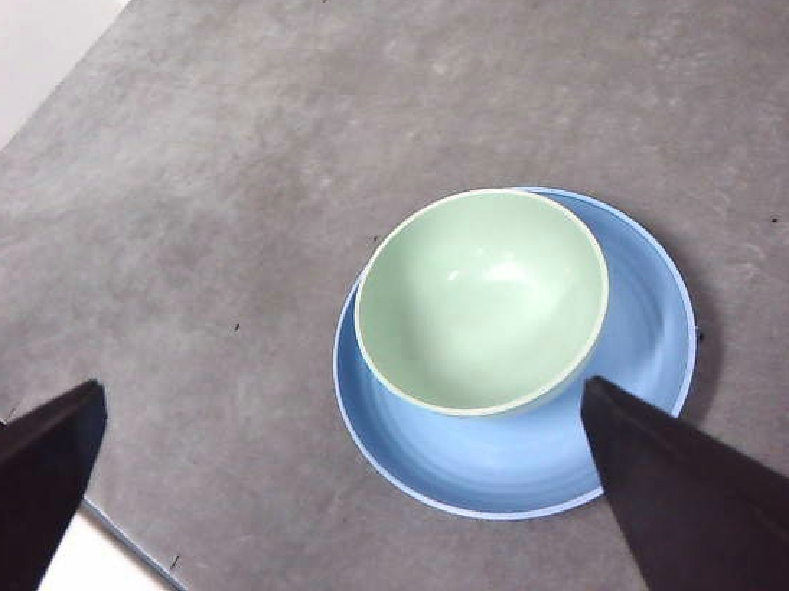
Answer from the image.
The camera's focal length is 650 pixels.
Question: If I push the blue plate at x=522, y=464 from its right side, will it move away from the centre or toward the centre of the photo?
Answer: Toward the centre

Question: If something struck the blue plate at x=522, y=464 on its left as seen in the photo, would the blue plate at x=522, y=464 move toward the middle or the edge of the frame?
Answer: The edge

